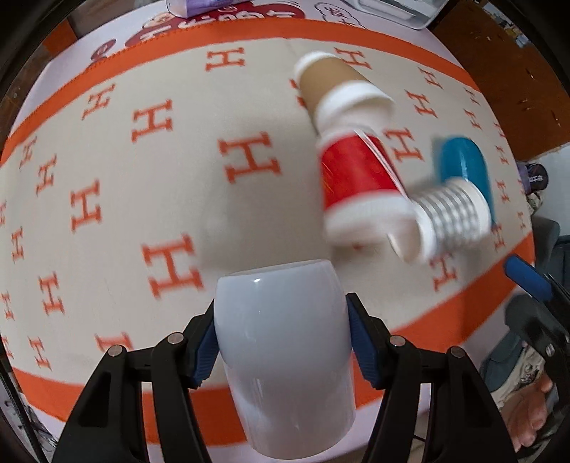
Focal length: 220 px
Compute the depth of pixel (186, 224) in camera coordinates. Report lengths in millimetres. 162 mm
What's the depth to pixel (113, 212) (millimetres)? 151 mm
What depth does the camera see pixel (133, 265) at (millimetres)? 151 mm
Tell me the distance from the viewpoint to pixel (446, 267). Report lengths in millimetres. 197 mm
